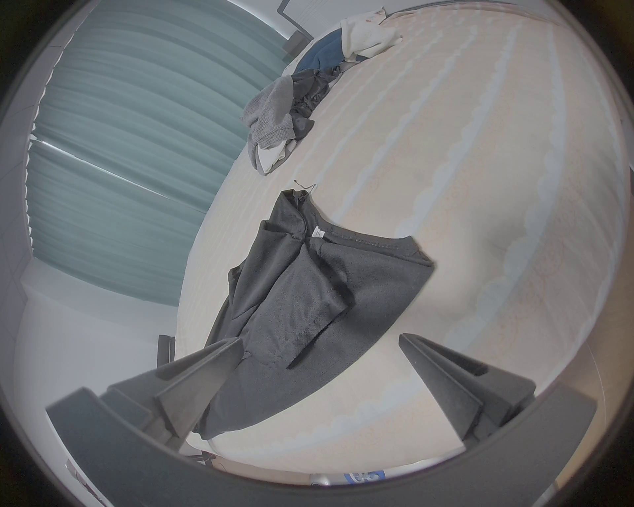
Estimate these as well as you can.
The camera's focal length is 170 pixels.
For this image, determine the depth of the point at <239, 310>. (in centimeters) 24.3
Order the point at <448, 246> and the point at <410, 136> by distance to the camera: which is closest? point at <448, 246>
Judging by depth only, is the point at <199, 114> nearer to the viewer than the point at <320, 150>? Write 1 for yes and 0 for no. 0
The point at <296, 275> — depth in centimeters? 16.6
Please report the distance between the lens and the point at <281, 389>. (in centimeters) 14.5
